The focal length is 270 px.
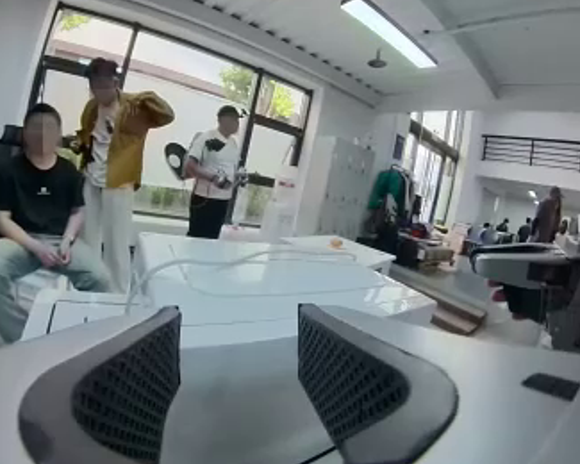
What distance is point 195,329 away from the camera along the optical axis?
0.815 feet

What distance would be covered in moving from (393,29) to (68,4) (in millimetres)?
3384

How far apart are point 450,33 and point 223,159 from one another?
7.487 ft

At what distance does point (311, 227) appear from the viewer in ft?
12.533

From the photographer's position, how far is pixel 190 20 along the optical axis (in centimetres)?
229.6

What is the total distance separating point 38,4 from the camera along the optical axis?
1348mm

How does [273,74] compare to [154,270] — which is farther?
[273,74]

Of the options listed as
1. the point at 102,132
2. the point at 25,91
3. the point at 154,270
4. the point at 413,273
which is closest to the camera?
the point at 154,270

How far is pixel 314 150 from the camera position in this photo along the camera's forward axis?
3.754 meters

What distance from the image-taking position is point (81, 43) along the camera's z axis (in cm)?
192.5

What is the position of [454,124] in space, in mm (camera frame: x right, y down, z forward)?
(3406, -2028, 4902)

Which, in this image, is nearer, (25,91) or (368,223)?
(25,91)

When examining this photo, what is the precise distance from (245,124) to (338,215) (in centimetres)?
186.4

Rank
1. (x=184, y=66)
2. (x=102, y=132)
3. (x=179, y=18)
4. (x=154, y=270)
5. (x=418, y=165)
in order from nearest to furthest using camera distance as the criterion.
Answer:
(x=154, y=270)
(x=102, y=132)
(x=179, y=18)
(x=184, y=66)
(x=418, y=165)

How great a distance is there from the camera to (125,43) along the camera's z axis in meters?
2.211

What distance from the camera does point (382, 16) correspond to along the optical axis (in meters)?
1.648

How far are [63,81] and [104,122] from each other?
169.6 centimetres

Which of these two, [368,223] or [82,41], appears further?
[368,223]

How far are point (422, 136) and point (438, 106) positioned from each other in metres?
1.312

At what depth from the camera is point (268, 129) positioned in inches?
146.11

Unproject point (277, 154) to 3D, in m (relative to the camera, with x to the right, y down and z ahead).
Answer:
(-0.171, -1.160, 3.934)

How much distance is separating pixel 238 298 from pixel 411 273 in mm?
4307

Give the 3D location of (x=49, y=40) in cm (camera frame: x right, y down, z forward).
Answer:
(-253.6, -197.1, 168.4)
